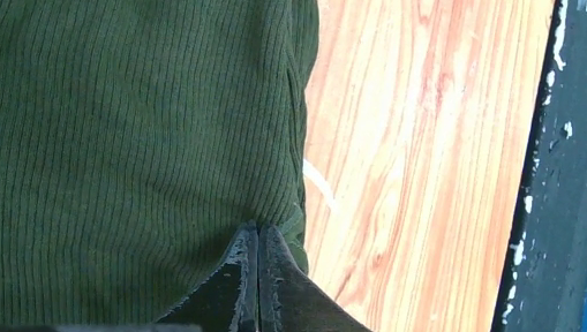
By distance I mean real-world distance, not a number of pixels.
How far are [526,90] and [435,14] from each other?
6.3cm

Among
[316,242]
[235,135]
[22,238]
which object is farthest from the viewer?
[316,242]

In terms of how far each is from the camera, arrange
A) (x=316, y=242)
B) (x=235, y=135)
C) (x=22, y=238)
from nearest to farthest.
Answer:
(x=22, y=238) → (x=235, y=135) → (x=316, y=242)

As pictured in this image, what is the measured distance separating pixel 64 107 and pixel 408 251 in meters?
0.136

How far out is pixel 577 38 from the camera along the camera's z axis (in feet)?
0.796

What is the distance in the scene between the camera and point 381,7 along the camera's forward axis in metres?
0.181

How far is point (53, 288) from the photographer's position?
0.127m

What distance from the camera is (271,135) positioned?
5.82 inches

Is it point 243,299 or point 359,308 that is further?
point 359,308

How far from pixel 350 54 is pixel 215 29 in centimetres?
5.3

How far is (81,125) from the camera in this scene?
12.7 centimetres

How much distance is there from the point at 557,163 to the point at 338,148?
0.423 ft

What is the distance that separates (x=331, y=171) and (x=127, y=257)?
0.076 metres

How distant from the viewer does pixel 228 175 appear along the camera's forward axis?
0.146m

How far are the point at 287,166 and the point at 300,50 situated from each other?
1.50 inches

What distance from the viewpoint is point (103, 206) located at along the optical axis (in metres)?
0.131

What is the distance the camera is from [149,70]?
13.5 centimetres

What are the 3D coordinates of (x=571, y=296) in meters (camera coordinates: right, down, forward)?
(0.140, 0.066, 0.257)

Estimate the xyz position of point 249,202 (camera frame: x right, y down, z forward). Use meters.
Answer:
(-0.013, 0.011, 0.147)

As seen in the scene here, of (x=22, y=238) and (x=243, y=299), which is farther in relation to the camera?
(x=22, y=238)

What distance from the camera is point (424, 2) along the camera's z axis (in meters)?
0.191

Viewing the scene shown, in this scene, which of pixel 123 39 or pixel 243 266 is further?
pixel 123 39

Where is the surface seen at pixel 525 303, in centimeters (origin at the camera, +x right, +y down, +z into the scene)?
(10.9, 6.5, 24.0)
